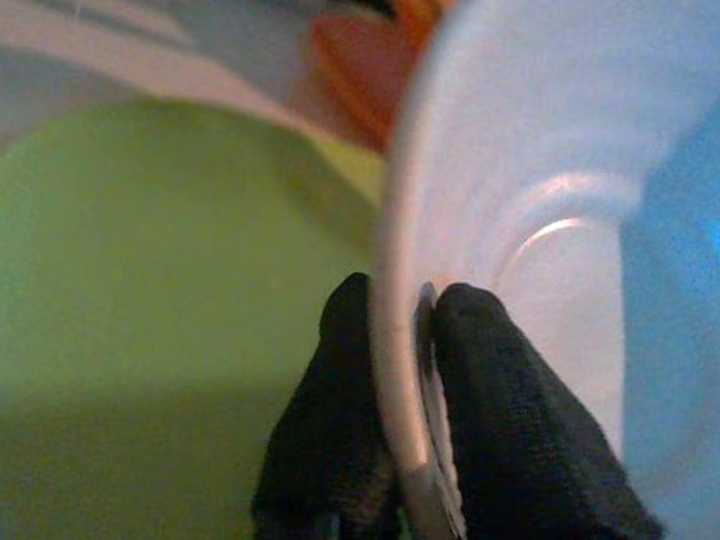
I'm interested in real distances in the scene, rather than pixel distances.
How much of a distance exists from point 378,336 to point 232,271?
0.101 m

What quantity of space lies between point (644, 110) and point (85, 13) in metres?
0.257

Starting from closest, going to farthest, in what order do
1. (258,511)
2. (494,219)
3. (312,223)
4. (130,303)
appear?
(258,511)
(494,219)
(130,303)
(312,223)

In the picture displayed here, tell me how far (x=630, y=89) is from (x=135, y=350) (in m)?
0.136

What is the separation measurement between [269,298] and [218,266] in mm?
18

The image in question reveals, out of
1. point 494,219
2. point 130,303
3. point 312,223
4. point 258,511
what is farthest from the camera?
point 312,223

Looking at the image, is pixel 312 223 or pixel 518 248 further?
pixel 312 223

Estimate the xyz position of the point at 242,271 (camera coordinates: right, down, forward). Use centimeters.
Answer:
(-3.7, 0.1, 15.9)

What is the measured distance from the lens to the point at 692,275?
0.138m

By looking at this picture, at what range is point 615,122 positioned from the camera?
0.404 ft

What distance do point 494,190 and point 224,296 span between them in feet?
0.276

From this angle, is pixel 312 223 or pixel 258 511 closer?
pixel 258 511

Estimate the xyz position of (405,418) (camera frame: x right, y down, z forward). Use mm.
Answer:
(5, 18, 61)

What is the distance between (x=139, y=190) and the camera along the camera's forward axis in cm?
15.9

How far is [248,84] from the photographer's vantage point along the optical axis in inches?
10.21

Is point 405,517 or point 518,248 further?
point 518,248

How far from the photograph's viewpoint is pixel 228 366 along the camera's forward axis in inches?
5.39

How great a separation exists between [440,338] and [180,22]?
27.5 cm

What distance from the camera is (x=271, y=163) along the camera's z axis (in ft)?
0.657

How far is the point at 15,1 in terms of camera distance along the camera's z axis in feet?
0.773

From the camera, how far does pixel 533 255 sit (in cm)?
12.5

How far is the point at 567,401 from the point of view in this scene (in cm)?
6.3

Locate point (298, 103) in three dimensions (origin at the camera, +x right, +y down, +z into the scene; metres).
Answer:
(-0.032, -0.084, 0.260)
